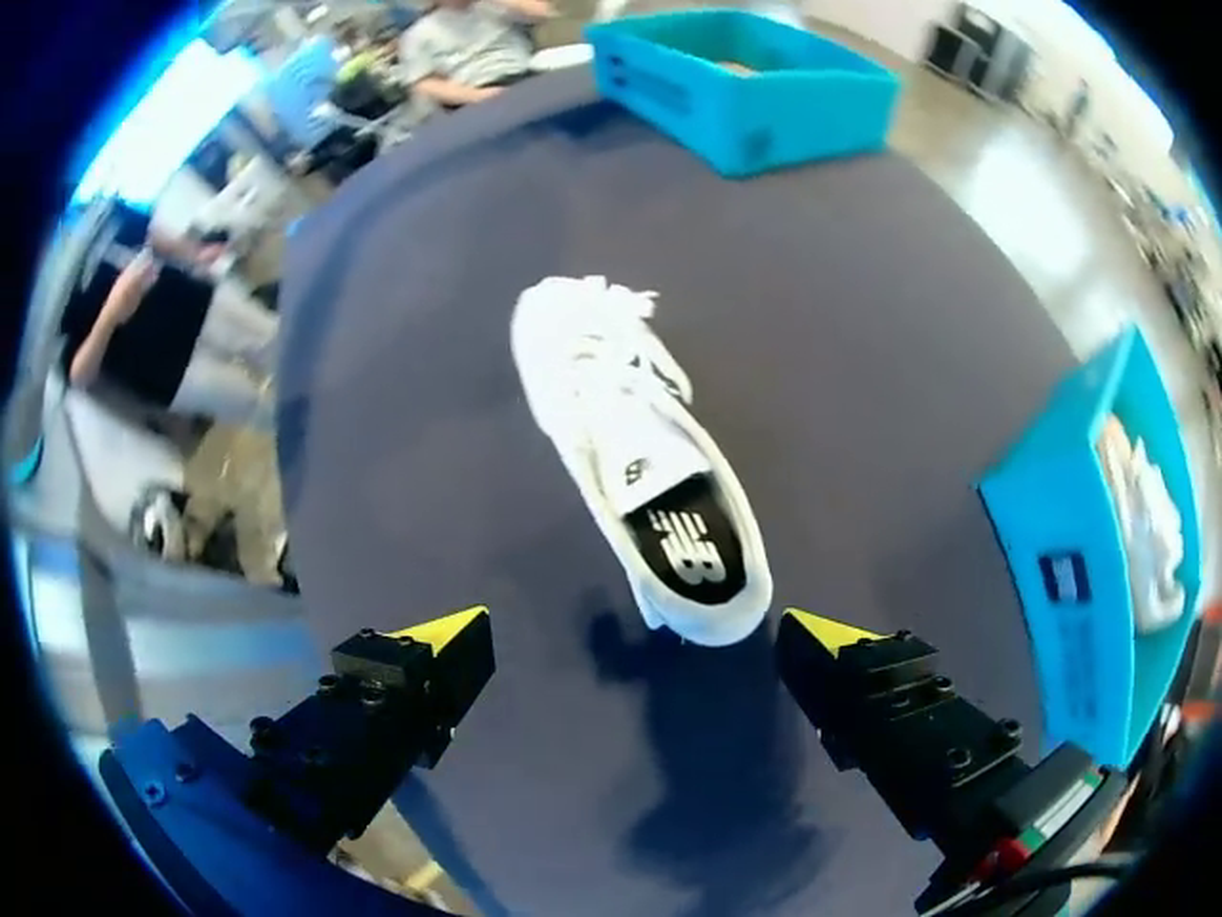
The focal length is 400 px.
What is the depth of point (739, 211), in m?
0.353
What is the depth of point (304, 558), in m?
0.317
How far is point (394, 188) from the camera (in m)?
0.449
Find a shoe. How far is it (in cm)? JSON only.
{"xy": [608, 392], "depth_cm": 22.3}
